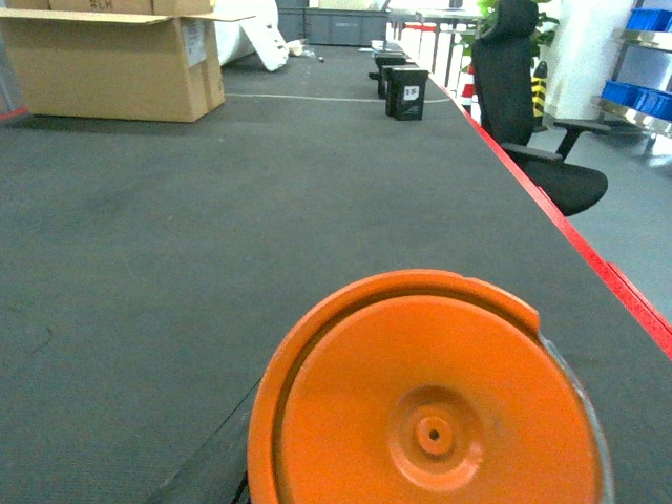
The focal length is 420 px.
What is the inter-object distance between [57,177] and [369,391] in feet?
3.03

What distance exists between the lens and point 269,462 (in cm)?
6.7

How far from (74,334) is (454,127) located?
102.8cm

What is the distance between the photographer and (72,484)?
1.015ft

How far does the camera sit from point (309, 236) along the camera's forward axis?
0.63m

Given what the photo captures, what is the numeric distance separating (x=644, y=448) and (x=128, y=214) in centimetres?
71.5

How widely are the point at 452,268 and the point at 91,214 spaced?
0.56 meters

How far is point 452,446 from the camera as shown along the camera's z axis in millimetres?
70

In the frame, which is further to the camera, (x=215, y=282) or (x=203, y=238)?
(x=203, y=238)

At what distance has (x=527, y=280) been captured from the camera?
0.55 metres

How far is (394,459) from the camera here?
0.233 feet

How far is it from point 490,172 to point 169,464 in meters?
0.80

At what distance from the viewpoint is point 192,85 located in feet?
3.60

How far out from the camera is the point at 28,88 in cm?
110.2

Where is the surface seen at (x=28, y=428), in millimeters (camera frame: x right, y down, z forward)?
(-258, 137, 345)

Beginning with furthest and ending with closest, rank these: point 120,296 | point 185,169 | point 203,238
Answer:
1. point 185,169
2. point 203,238
3. point 120,296

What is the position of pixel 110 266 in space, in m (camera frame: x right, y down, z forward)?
(-0.303, 0.006, 0.547)

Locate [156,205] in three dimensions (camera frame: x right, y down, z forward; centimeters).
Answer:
(-31.2, -9.5, 70.4)

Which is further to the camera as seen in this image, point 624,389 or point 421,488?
point 624,389

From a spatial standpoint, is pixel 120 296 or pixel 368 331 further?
pixel 120 296

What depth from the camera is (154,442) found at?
0.34 meters

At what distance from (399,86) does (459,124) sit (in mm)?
200

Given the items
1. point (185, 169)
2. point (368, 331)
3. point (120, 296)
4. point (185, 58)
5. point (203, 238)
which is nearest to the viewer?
point (368, 331)
